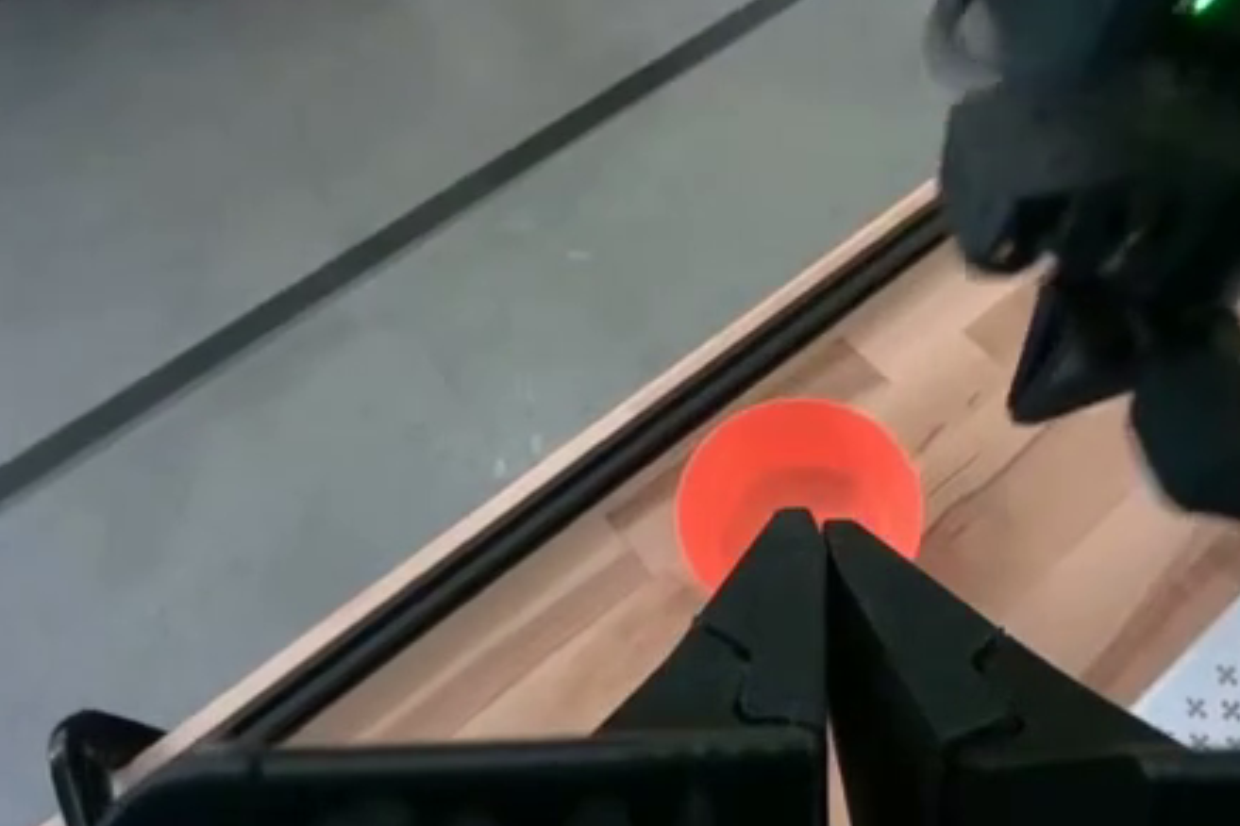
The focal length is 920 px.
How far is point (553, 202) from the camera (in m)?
1.763
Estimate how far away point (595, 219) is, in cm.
172.9
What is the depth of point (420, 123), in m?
1.902
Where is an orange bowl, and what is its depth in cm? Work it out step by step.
Position in the image: (799, 454)
Opposite edges: (678, 506), (912, 466)
Size in pixels = sqrt((912 - 678)^2 + (506 - 466)^2) = 237 px
Physical size: about 11.7 cm
Depth = focal length * physical size / size in pixels = 920 * 11.7 / 237 = 45.4 cm
